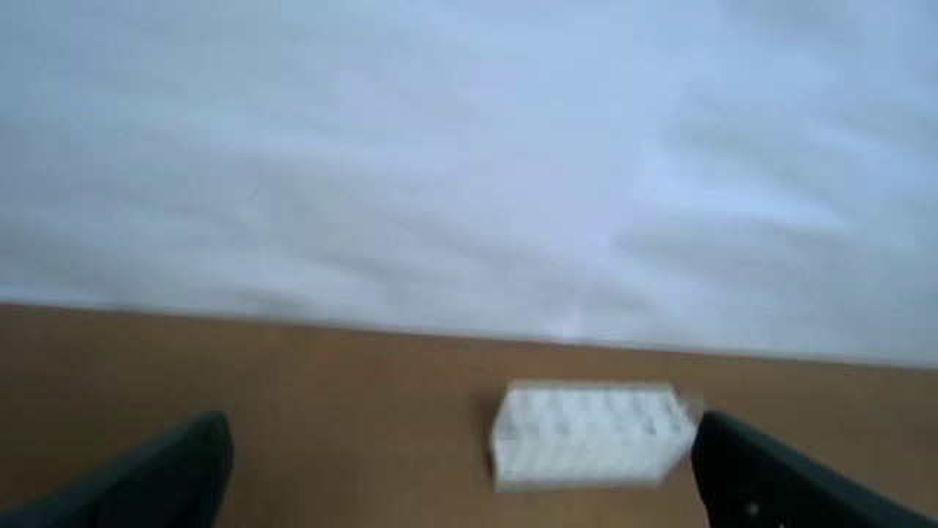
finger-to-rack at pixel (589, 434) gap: 37.3 centimeters.
